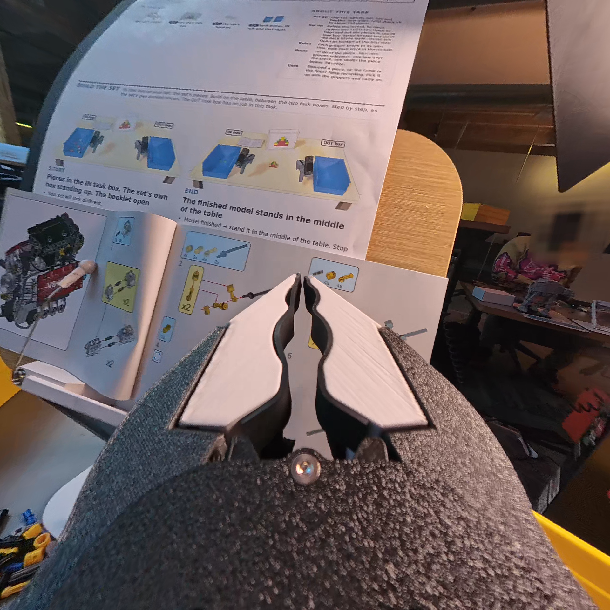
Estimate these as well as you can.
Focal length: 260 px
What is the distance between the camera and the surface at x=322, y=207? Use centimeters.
16.6 cm

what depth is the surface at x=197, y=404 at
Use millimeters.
68 mm

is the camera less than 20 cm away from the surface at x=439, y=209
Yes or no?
yes

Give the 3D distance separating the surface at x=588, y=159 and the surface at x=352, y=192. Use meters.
0.268 m

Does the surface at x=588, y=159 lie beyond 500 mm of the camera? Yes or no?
no

